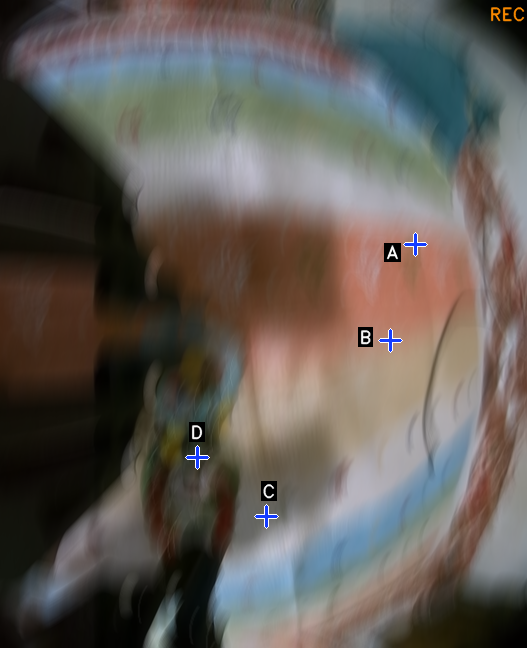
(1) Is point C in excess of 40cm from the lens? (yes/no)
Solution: No.
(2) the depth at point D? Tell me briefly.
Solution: The depth of point D is 14.8cm.
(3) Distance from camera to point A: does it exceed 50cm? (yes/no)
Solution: No.
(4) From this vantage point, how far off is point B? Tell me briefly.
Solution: The depth at point B is 21.2cm.
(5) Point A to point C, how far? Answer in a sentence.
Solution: As the crow flies, point A to point C is 31.0cm.
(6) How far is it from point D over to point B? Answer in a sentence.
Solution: The real-world distance between point D and point B is approximately 19.3cm.
